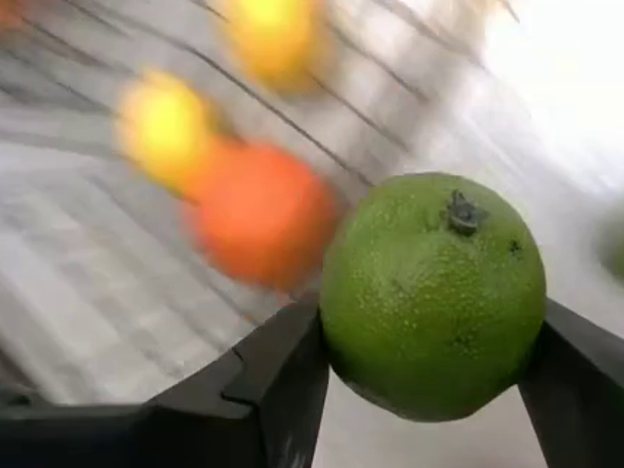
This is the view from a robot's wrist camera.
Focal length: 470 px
The green lime near (430, 293) — depth (cm)? Return JSON.
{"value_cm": 7.6}
From where the camera is, is the spot at (117, 239) the more distant one compared to the spot at (36, 336)? Return JSON.
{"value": false}
Out of the spot at (280, 48) and the spot at (413, 390), which is closer in? Return JSON.
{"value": "spot at (413, 390)"}
I'm trying to tell which is farther from the camera, the spot at (274, 333) or the spot at (478, 439). Return JSON.
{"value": "spot at (478, 439)"}
distance from the green lime near (430, 293) to the spot at (274, 333) (cm)? Return JSON.
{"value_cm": 2.8}
What's the camera depth reading for the spot at (500, 136) (cm)? Return JSON.
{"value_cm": 22.6}
